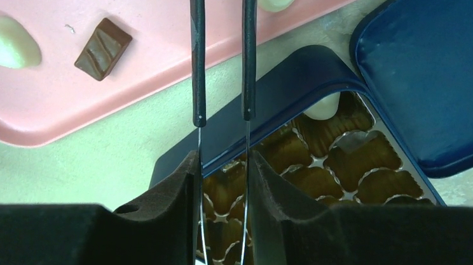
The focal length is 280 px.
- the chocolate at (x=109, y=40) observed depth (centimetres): 17
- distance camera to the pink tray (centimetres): 21
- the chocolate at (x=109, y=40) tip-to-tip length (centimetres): 4
